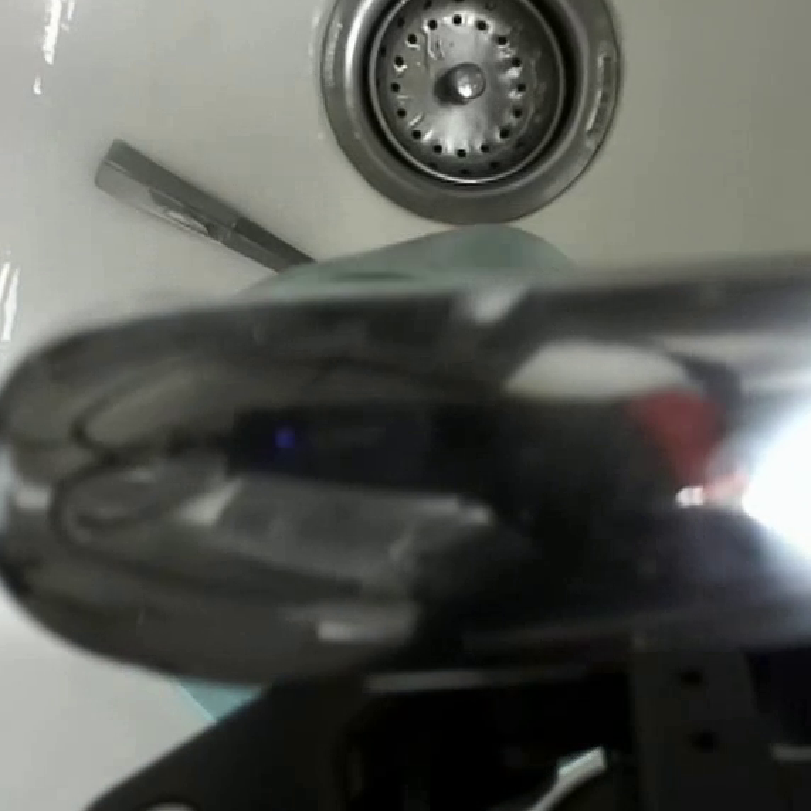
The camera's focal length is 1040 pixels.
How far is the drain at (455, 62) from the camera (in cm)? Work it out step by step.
Real span ~ 11.6 cm
Edges: (334, 8), (606, 130)
Apparent span = sqrt((606 - 334)**2 + (130 - 8)**2) = 298 px
Distance = focal length * real span / apparent span = 1040 * 11.6 / 298 = 40.5 cm
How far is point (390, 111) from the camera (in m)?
0.415
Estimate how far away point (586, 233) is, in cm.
41.4
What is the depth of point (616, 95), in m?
0.411
